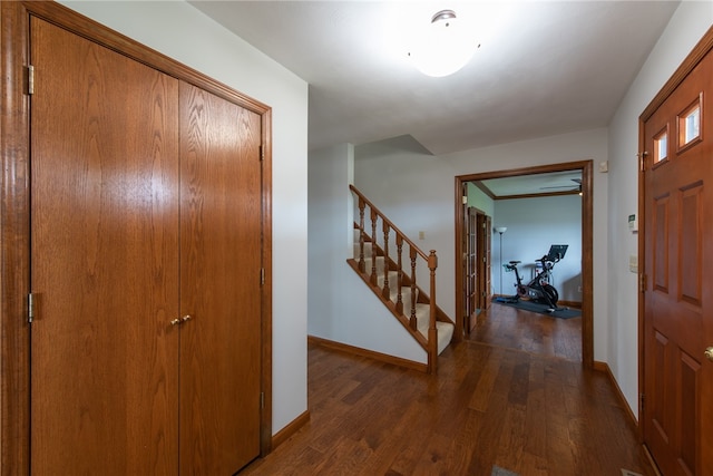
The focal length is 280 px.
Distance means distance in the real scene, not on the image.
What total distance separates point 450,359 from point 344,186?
7.42ft

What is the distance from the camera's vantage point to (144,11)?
3.86 ft

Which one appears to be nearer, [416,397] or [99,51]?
[99,51]

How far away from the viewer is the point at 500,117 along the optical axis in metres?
2.55

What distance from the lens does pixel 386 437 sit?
6.12ft

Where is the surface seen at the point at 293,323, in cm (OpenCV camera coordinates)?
(-43, 58, 192)

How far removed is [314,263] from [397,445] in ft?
7.04

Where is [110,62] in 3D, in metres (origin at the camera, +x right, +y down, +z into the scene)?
(-0.94, -0.67, 1.08)

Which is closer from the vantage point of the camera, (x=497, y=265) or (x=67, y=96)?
(x=67, y=96)

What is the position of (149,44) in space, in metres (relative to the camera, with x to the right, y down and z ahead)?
(-0.87, -0.82, 1.19)

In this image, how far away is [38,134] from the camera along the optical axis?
92 centimetres

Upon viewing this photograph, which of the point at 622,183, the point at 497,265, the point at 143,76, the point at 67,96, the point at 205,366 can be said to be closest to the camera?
the point at 67,96

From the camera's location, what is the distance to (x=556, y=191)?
18.9ft

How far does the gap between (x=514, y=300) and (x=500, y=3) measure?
227 inches

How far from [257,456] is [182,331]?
961mm

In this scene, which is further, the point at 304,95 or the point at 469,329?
the point at 469,329

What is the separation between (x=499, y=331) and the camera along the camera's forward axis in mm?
4016

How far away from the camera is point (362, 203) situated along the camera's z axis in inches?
133

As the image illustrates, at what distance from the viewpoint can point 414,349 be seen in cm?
288

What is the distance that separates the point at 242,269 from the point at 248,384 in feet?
2.18

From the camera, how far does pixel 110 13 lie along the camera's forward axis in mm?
1075

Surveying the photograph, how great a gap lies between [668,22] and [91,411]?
3097 mm

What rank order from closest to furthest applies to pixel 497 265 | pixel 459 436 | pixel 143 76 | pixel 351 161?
pixel 143 76 → pixel 459 436 → pixel 351 161 → pixel 497 265
